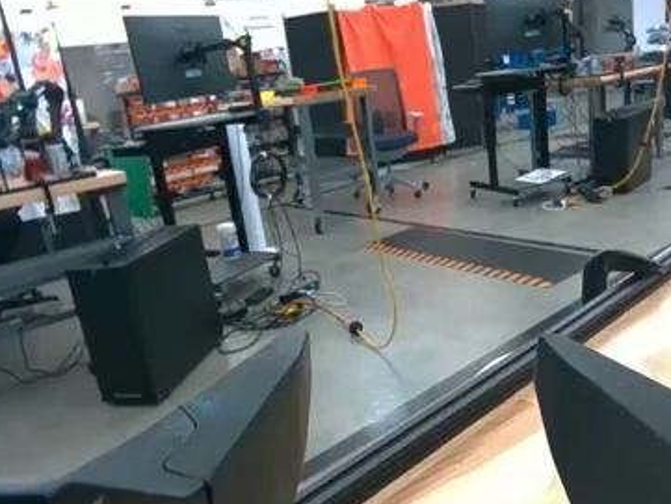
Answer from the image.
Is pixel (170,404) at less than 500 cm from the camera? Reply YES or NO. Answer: YES
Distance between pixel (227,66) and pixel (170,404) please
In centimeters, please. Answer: 168 cm
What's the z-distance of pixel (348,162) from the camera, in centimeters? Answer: 487 cm
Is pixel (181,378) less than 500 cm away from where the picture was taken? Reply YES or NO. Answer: YES
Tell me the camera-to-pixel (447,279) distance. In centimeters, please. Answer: 299 cm
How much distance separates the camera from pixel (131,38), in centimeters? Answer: 265 cm
